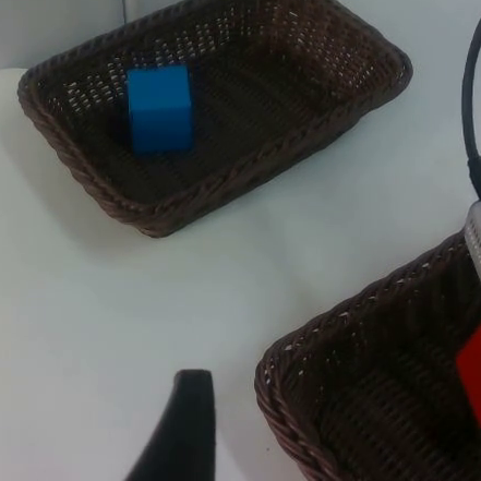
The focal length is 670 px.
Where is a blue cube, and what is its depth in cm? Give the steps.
Position in the image: (159, 91)
Endpoints: (156, 69), (164, 151)
Size in pixels = sqrt((164 - 156)^2 + (151 - 69)^2) = 82 px
True size: about 6.8 cm
Depth = focal length * true size / size in pixels = 670 * 6.8 / 82 = 55.6 cm
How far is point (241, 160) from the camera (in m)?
0.496
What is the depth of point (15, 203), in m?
0.566
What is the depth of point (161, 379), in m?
0.472
